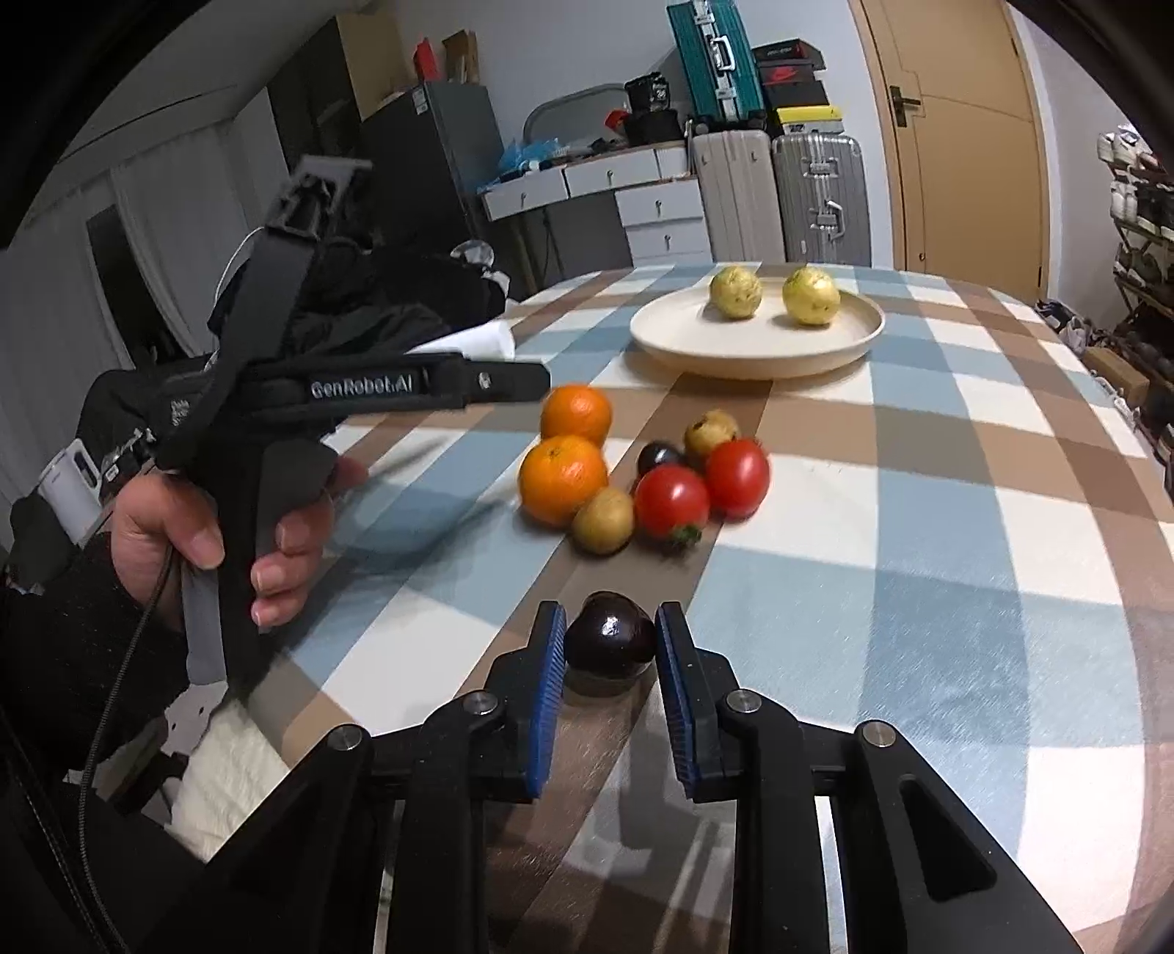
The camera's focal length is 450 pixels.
[request] Considering true physical size, which is larger: the brown round fruit at column 605, row 521 or the wrinkled yellow-green fruit at column 735, row 289?
A. the wrinkled yellow-green fruit B. the brown round fruit
[reply] A.
[request] To be placed on the brown round fruit at column 605, row 521, does the wrinkled yellow-green fruit at column 735, row 289 have to go down or up in the frame?
A. up B. down
[reply] B.
[request] Which is true of the wrinkled yellow-green fruit at column 735, row 289 compared with the brown round fruit at column 605, row 521: it is farther from the camera, or it is closer to the camera?
A. closer B. farther
[reply] B.
